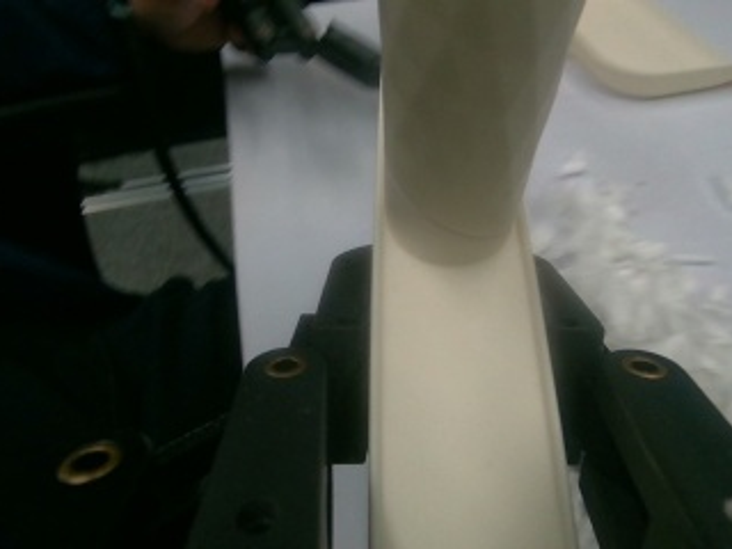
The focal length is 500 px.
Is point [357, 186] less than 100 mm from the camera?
No.

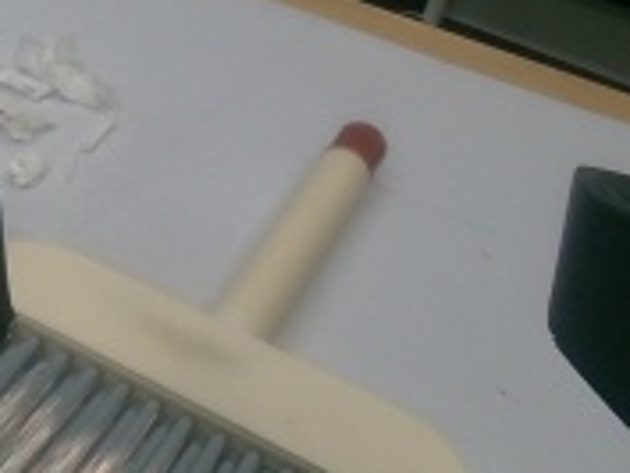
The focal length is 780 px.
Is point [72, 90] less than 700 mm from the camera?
Yes.

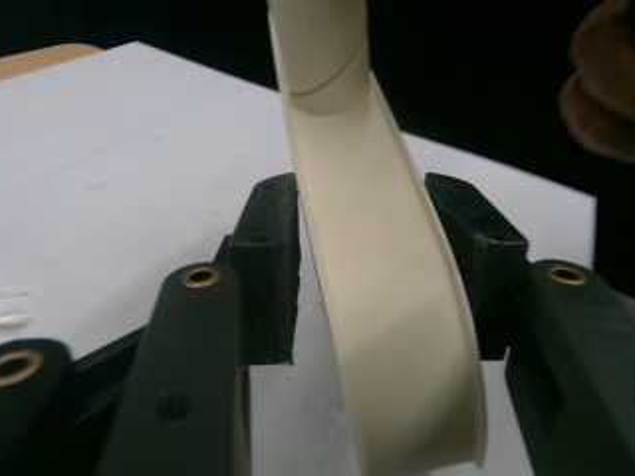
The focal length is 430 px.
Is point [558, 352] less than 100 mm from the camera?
Yes.

